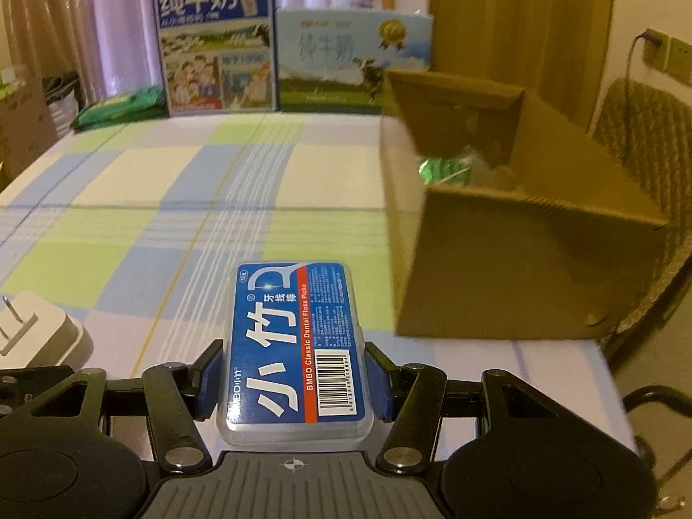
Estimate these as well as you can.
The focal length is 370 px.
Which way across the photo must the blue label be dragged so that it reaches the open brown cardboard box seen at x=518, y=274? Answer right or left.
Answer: right
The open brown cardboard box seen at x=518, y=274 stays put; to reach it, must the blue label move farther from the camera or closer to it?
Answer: farther
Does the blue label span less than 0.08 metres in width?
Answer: Yep
